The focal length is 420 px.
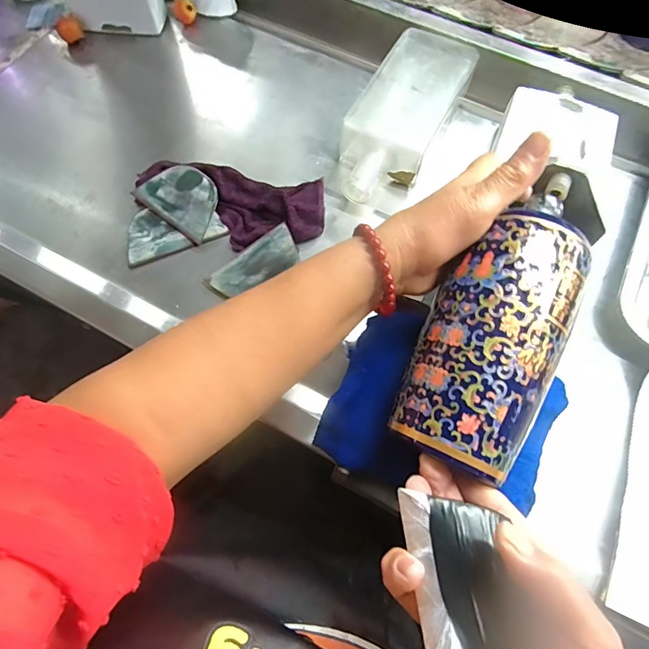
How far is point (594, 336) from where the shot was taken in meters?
0.41

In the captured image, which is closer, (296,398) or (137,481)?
(137,481)

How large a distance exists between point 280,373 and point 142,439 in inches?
3.33

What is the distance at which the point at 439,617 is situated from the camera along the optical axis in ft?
0.66

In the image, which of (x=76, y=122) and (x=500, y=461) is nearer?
(x=500, y=461)

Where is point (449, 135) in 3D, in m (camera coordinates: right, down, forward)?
(0.144, -0.218, 0.490)

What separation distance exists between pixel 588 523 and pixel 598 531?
0.036 feet

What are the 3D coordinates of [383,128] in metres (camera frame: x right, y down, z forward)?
(0.059, -0.197, 0.426)

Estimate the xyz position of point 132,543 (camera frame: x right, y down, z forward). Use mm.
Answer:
(-94, 107, 207)

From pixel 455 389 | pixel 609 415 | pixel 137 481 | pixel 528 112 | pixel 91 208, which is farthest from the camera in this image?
pixel 91 208

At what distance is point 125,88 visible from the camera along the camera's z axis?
1.875 ft

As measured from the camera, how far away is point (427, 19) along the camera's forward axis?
0.49 m

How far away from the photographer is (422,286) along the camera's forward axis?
0.29 metres

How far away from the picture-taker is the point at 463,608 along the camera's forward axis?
0.20m

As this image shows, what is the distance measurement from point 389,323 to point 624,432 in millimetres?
219

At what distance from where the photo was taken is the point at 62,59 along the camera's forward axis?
535 mm

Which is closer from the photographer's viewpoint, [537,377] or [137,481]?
[137,481]

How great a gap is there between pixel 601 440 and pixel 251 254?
1.155ft

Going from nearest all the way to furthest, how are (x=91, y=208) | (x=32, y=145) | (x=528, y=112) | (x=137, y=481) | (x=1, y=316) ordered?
(x=137, y=481), (x=528, y=112), (x=32, y=145), (x=91, y=208), (x=1, y=316)

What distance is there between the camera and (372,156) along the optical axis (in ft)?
1.37

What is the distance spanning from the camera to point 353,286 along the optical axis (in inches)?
10.14

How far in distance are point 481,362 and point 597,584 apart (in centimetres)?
21.1

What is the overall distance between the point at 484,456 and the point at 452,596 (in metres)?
0.07
